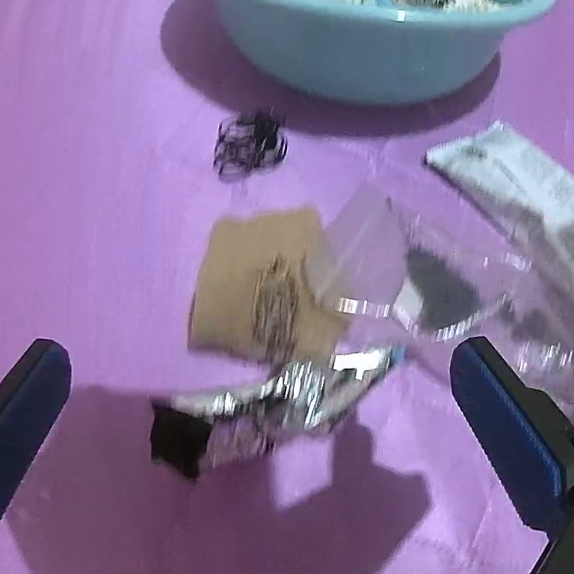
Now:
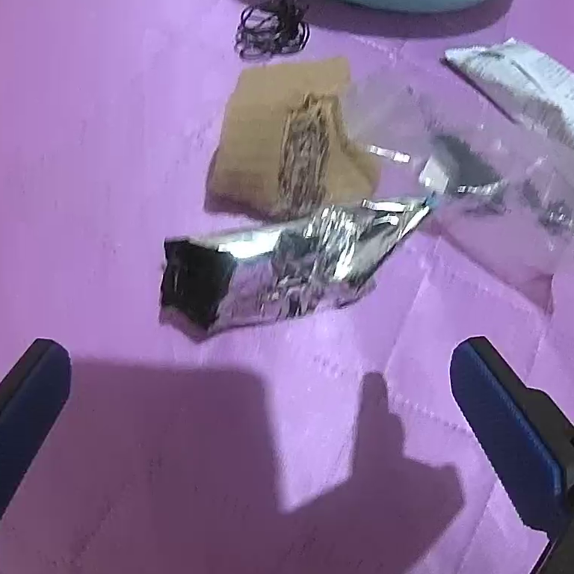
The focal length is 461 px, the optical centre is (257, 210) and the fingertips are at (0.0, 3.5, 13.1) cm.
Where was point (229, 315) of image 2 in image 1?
[211, 461]
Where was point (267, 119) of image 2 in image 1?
[238, 279]
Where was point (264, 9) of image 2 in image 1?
[241, 123]
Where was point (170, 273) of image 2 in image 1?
[158, 428]
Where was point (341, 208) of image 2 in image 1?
[311, 362]
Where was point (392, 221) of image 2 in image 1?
[358, 377]
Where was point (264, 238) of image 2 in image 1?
[237, 397]
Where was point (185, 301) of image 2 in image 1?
[172, 457]
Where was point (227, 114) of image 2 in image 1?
[202, 269]
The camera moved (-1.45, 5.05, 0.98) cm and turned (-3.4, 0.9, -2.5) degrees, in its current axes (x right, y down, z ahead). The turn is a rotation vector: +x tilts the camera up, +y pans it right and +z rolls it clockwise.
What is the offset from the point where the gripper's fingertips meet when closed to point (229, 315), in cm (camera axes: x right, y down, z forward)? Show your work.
In image 1: (211, 461)
Lens distortion: too large to triangulate
Depth by eye: about 14.9 cm
Right of the camera = (x - centre x) * depth / focal length = (229 - 257) * 14.9 / 461 = -0.9 cm
Down from the camera = (y - centre y) * depth / focal length = (315 - 210) * 14.9 / 461 = 3.4 cm
Offset = (right, down, depth) - fingertips = (-0.9, 3.4, 14.9) - (0.0, 3.5, 13.1) = (-0.9, -0.1, 1.8) cm
Between the fingers? no
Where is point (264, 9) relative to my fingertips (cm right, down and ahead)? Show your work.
In image 1: (241, 123)
Lens distortion: too large to triangulate
Depth by eye: about 24.4 cm
Right of the camera: about 0.4 cm
Down from the camera: about -11.4 cm
Offset = (right, down, depth) - fingertips = (0.4, -11.4, 24.4) - (0.0, 3.5, 13.1) = (0.4, -14.9, 11.3) cm
Between the fingers? no
